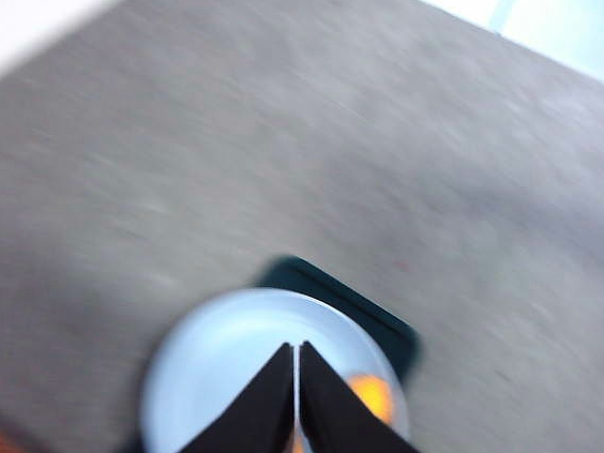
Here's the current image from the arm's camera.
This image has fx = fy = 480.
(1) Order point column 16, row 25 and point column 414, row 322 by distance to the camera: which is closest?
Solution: Point column 414, row 322 is closer to the camera.
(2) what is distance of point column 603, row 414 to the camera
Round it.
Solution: It's roughly 0.45m from the lens.
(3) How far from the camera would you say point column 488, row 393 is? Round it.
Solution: It's about 0.45m away.
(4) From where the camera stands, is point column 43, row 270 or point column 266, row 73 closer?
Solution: Pretty sure it's point column 43, row 270.
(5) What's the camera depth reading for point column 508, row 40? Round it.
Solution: 0.79m, roughly.
